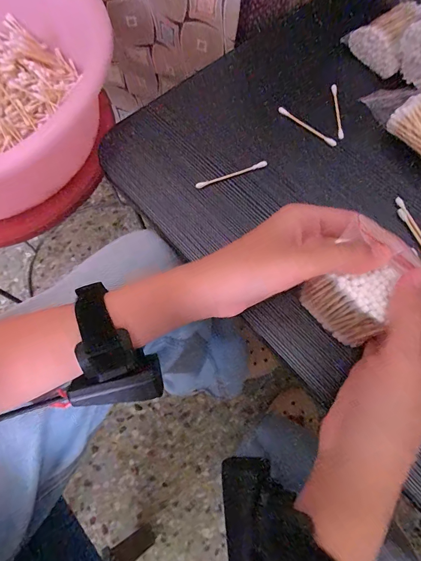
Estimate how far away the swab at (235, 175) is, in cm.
31.5
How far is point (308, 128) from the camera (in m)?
0.33
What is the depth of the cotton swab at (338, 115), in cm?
33.6
